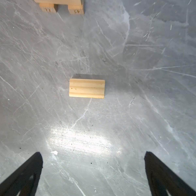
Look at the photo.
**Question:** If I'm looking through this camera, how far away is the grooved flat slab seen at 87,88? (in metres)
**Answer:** About 0.184 metres from the camera.

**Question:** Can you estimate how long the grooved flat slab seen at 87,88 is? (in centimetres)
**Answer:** 5.9 centimetres, roughly.

